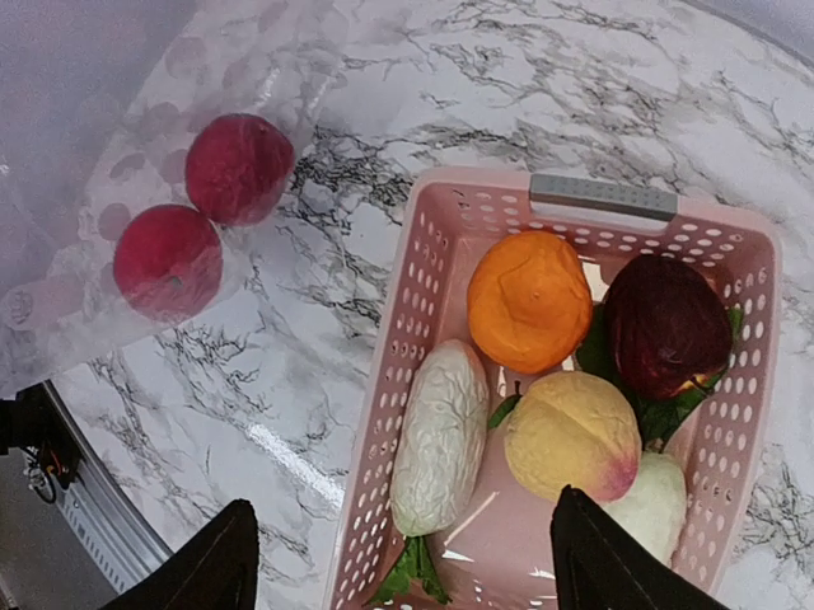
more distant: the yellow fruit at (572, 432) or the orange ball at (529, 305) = orange ball
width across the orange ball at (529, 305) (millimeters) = 72
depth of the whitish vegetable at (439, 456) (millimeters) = 238
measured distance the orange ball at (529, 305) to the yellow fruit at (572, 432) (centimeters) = 7.4
